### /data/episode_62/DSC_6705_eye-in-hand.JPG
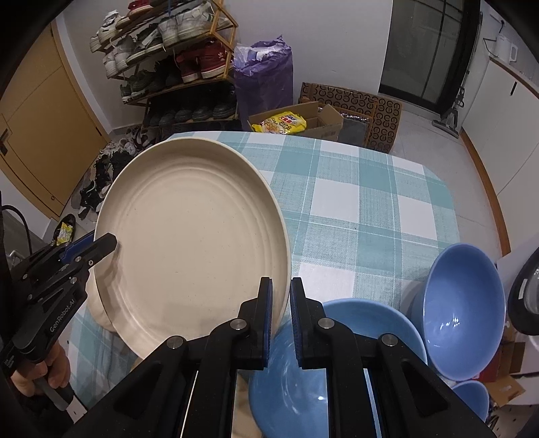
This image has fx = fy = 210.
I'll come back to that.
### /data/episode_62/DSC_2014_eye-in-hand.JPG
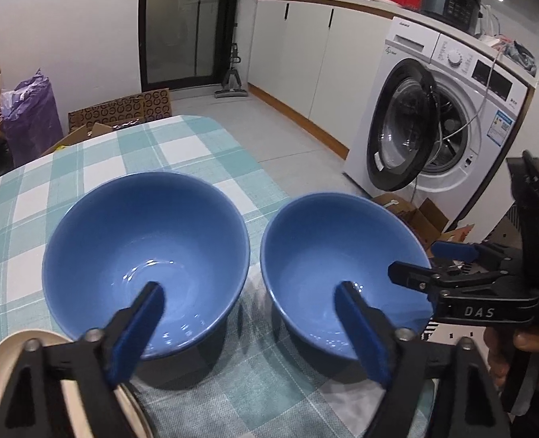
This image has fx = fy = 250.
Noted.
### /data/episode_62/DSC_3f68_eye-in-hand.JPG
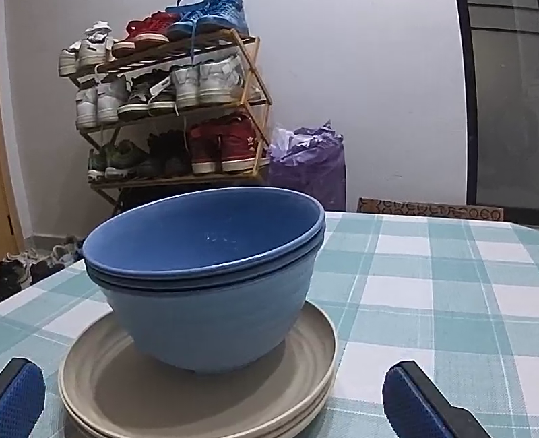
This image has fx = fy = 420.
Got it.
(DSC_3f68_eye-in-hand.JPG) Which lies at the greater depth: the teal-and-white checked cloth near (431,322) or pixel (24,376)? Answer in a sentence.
In terms of distance to the camera, between the teal-and-white checked cloth near (431,322) and pixel (24,376) the larger belongs to the teal-and-white checked cloth near (431,322).

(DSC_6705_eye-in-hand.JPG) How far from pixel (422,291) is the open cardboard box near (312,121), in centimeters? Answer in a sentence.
The actual distance between the open cardboard box near (312,121) and pixel (422,291) is close to 81.9 centimeters.

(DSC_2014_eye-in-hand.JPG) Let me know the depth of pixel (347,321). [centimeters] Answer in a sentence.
Measured from the camera, pixel (347,321) is 9.6 centimeters away.

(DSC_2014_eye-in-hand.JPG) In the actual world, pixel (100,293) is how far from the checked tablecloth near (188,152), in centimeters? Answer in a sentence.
Measured point to point, pixel (100,293) and the checked tablecloth near (188,152) are 29.4 centimeters apart.

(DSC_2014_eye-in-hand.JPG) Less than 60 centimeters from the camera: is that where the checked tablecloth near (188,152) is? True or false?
true

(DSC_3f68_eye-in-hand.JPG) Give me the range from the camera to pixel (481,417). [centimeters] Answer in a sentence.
The z-distance from the camera to pixel (481,417) is 23.6 centimeters.

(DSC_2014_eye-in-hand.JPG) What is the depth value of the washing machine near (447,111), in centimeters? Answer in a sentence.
The depth at the washing machine near (447,111) is 71.4 centimeters.

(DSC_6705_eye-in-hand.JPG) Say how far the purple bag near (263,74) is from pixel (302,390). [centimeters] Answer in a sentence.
The distance separating the purple bag near (263,74) and pixel (302,390) is roughly 80.0 centimeters.

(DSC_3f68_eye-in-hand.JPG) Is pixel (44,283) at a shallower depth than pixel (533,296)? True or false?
false

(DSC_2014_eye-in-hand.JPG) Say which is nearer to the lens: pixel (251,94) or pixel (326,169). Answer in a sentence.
Pixel (251,94) and pixel (326,169) differ in depth, and the closer of them is pixel (326,169).

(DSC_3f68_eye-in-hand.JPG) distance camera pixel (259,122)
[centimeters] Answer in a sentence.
Pixel (259,122) appears at a camera distance of 141.4 centimeters.

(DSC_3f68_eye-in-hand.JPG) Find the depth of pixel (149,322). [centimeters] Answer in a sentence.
The estimated depth of pixel (149,322) from the camera is 22.4 centimeters.

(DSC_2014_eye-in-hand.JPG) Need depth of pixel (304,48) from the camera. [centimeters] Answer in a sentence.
The distance from the camera to pixel (304,48) is 121.4 centimeters.

